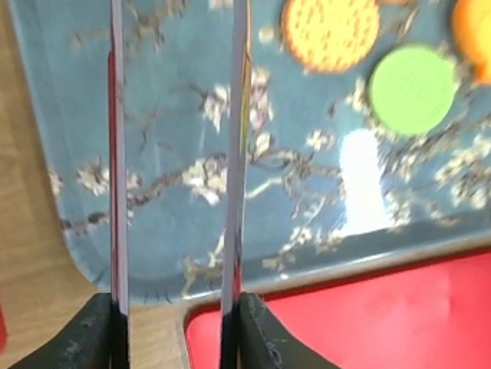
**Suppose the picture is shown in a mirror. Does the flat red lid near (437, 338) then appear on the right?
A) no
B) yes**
A) no

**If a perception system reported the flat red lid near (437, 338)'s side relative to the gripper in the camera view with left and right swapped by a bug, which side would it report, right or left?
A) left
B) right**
A) left

